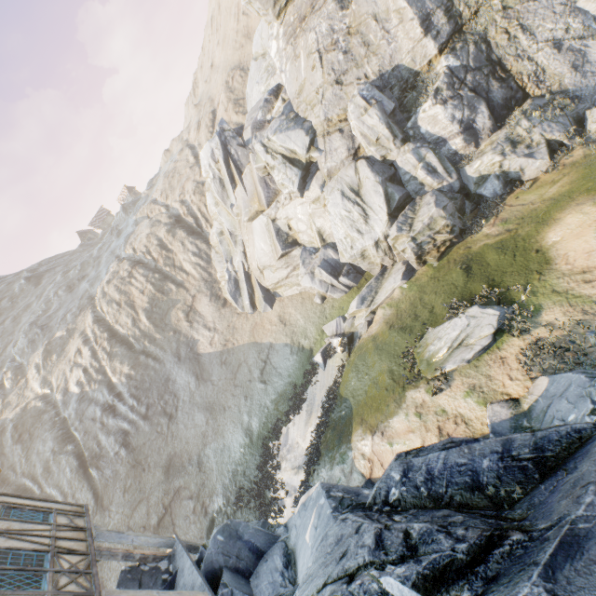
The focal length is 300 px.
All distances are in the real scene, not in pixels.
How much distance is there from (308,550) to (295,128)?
22.4 meters

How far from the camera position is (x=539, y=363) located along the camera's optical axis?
8.84 metres

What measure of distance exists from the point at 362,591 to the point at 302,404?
54.8ft

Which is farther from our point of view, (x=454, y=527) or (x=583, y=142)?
(x=583, y=142)

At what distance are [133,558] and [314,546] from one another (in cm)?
695

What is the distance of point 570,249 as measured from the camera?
10.2m

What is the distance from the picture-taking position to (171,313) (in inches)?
1341

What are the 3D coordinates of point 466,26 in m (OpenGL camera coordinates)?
(8.28, 13.37, -14.67)

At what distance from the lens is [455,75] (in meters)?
14.9

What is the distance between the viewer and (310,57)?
1917 cm

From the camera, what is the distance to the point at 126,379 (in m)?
31.5

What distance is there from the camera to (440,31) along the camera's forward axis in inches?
585

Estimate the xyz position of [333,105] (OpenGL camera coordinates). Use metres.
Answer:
(2.27, 12.17, -18.86)

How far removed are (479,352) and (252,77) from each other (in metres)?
33.8

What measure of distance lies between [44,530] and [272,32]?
29771 mm

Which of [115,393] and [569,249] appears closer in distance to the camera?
[569,249]

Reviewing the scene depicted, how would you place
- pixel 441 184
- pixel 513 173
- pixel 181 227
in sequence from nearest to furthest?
pixel 513 173, pixel 441 184, pixel 181 227

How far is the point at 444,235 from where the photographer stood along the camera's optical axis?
14695mm

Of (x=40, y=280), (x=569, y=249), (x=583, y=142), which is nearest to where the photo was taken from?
(x=569, y=249)

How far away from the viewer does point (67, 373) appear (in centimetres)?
3806

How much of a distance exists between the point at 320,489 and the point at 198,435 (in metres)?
19.1

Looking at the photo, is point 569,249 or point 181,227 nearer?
point 569,249

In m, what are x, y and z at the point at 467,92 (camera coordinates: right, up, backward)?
(8.41, 10.22, -14.83)
